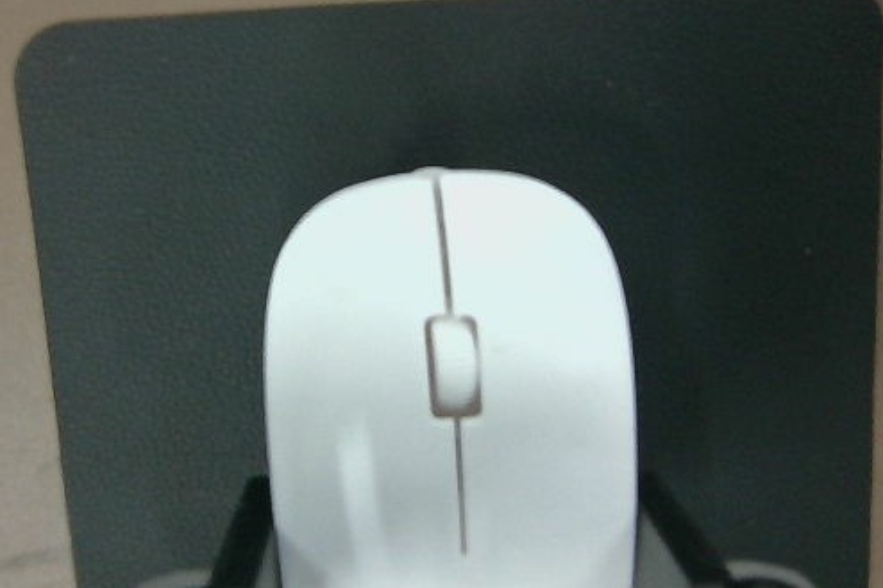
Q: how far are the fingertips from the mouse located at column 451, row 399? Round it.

5 cm

